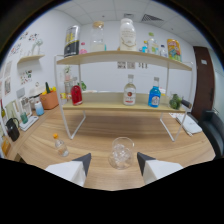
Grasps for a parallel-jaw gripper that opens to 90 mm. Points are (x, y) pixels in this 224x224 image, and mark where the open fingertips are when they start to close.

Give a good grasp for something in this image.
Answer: [[49, 146], [68, 139]]

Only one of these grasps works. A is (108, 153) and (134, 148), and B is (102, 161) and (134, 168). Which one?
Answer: A

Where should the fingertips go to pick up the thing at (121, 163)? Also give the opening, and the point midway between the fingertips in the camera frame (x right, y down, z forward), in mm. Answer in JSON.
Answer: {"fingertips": [[107, 151], [136, 153]], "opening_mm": 89, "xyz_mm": [31, 121, 245]}

